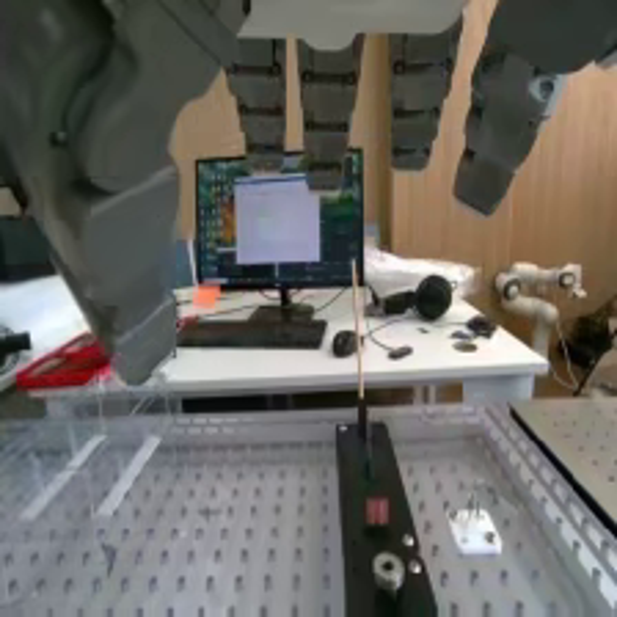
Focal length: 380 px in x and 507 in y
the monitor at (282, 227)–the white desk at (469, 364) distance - 0.637 m
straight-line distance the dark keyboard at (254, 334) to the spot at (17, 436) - 0.587 m
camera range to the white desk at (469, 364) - 0.865 m
